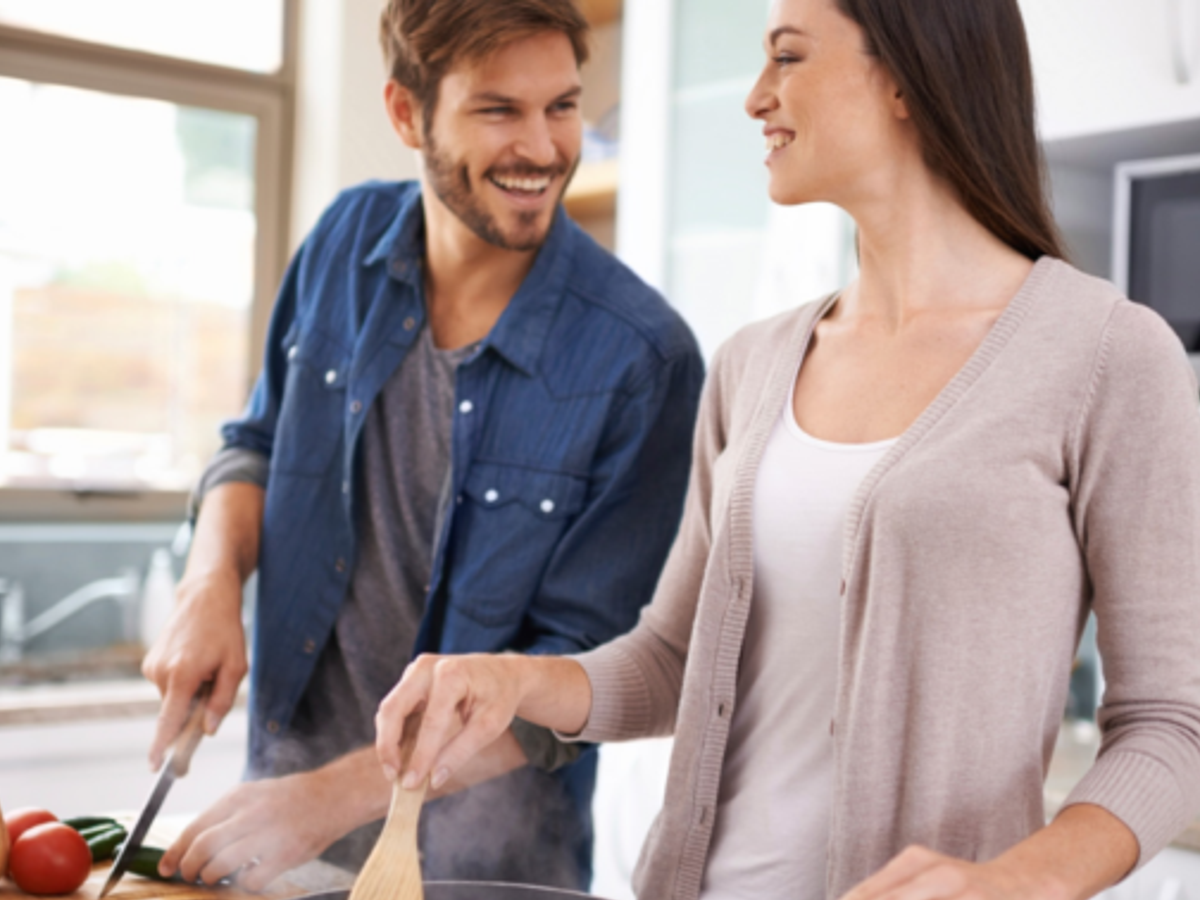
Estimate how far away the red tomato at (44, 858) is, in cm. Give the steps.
Endpoints: (8, 859), (91, 859)
Real span ≈ 7.0 cm
Apparent span = 91 − 8 = 83 px
Focal length ≈ 1450 px
Distance from the camera = focal length × real span ÷ apparent span = 1450 × 7.0 ÷ 83 = 122.3 cm
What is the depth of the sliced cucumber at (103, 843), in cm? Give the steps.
Endpoints: (88, 847), (126, 831)
Real span ≈ 3.8 cm
Apparent span = √((126 − 88)² + (847 − 831)²) = 41 px
Distance from the camera = focal length × real span ÷ apparent span = 1450 × 3.8 ÷ 41 = 134.4 cm
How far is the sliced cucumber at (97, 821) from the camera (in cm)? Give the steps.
Endpoints: (66, 824), (120, 823)
Real span ≈ 5.1 cm
Apparent span = √((120 − 66)² + (824 − 823)²) = 54 px
Distance from the camera = focal length × real span ÷ apparent span = 1450 × 5.1 ÷ 54 = 136.9 cm
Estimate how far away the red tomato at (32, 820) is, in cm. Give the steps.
Endpoints: (8, 842), (55, 814)
Real span ≈ 4.9 cm
Apparent span = √((55 − 8)² + (842 − 814)²) = 55 px
Distance from the camera = focal length × real span ÷ apparent span = 1450 × 4.9 ÷ 55 = 129.2 cm
